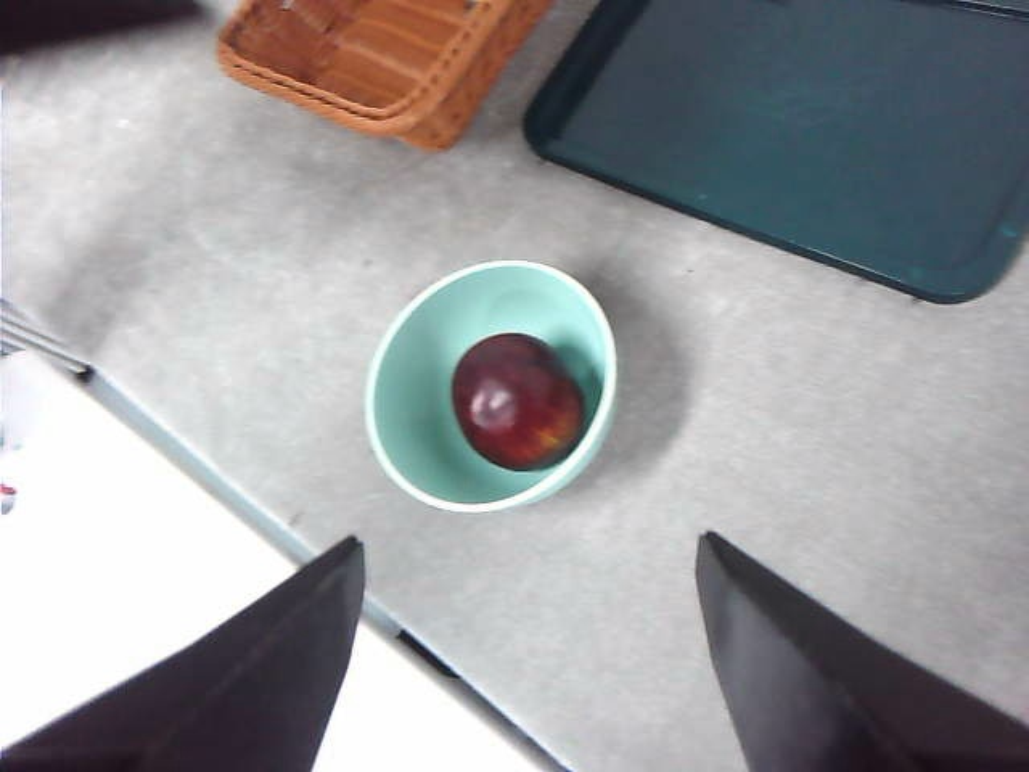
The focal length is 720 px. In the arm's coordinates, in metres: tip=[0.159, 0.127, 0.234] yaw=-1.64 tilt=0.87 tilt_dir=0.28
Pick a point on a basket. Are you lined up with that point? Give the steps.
Basket: at (388, 68)
Spot straight below the gripper: (719, 656)
Gap right in the picture ≈ -0.176 m
Gap up in the picture ≈ 0.372 m
Picture right, in the arm's axes = (cos(yaw), sin(yaw)) = (cos(-1.64), sin(-1.64)) = (-0.069, -0.998)
Picture up, in the arm's axes = (-sin(yaw), cos(yaw)) = (0.998, -0.069)
Move = gap right × picture right + gap up × picture up = -0.176 × (-0.069, -0.998) + 0.372 × (0.998, -0.069) = (0.383, 0.150) m
New position = tip + move = (0.159, 0.127) + (0.383, 0.150) = (0.542, 0.277) m
Length of the move = √(0.383² + 0.150²) = 0.411 m
Lined up (within 0.02 m)? 0.411 ≥ 0.02, so no
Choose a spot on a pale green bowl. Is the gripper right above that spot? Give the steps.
Pale green bowl: at (508, 296)
Spot straight below the gripper: (719, 656)
Gap right in the picture ≈ -0.080 m
Gap up in the picture ≈ 0.167 m
Picture right, in the arm's axes = (cos(yaw), sin(yaw)) = (cos(-1.64), sin(-1.64)) = (-0.069, -0.998)
Picture up, in the arm's axes = (-sin(yaw), cos(yaw)) = (0.998, -0.069)
Move = gap right × picture right + gap up × picture up = -0.080 × (-0.069, -0.998) + 0.167 × (0.998, -0.069) = (0.172, 0.068) m
New position = tip + move = (0.159, 0.127) + (0.172, 0.068) = (0.331, 0.195) m
Length of the move = √(0.172² + 0.068²) = 0.185 m
Lined up (within 0.02 m)? 0.185 ≥ 0.02, so no
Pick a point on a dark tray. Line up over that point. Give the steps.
Dark tray: at (852, 132)
Spot straight below the gripper: (719, 656)
Gap right in the picture ≈ 0.091 m
Gap up in the picture ≈ 0.242 m
Picture right, in the arm's axes = (cos(yaw), sin(yaw)) = (cos(-1.64), sin(-1.64)) = (-0.069, -0.998)
Picture up, in the arm's axes = (-sin(yaw), cos(yaw)) = (0.998, -0.069)
Move = gap right × picture right + gap up × picture up = 0.091 × (-0.069, -0.998) + 0.242 × (0.998, -0.069) = (0.235, -0.108) m
New position = tip + move = (0.159, 0.127) + (0.235, -0.108) = (0.394, 0.019) m
Length of the move = √(0.235² + (-0.108)²) = 0.259 m
Lined up already (within 0.02 m)? 0.259 ≥ 0.02, so no
